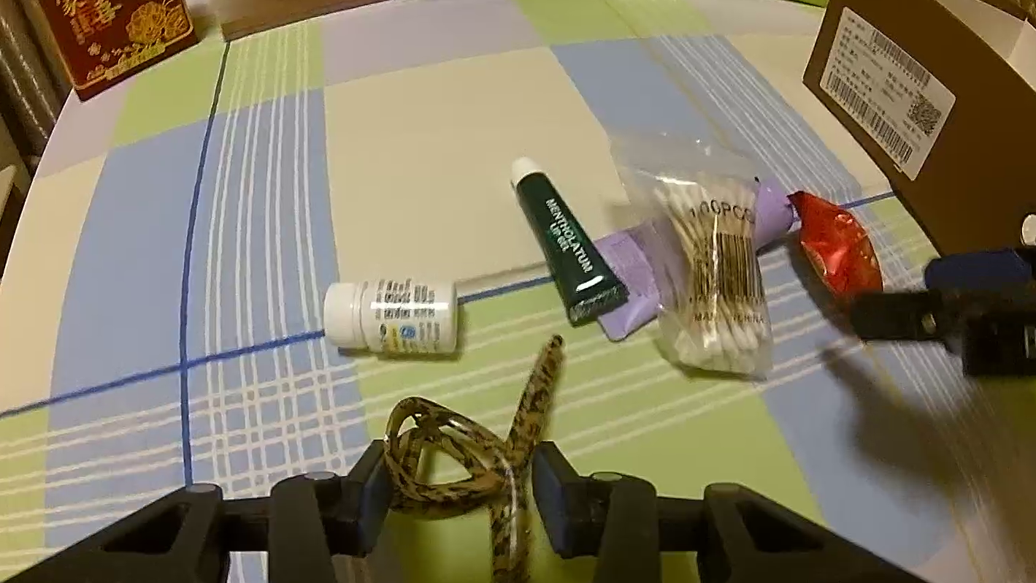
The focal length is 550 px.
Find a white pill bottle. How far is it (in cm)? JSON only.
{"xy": [393, 320], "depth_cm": 18.2}
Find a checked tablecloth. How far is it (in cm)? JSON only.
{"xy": [447, 134], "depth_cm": 26.0}
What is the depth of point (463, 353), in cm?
19.6
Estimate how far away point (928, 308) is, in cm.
11.6
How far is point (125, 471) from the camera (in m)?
0.17
